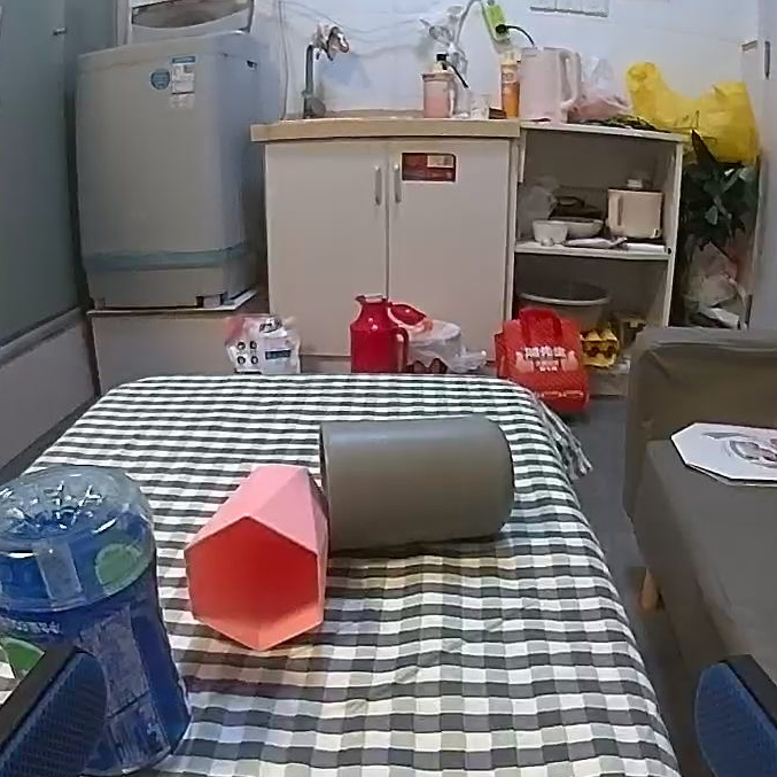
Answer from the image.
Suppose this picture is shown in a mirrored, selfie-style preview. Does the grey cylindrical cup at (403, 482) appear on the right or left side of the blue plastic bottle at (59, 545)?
left
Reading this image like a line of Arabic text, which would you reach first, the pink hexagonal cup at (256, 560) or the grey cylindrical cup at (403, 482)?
the grey cylindrical cup
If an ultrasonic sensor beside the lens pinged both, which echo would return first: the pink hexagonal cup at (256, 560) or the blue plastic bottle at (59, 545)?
the blue plastic bottle
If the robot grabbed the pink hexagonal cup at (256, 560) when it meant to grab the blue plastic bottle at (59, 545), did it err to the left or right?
right
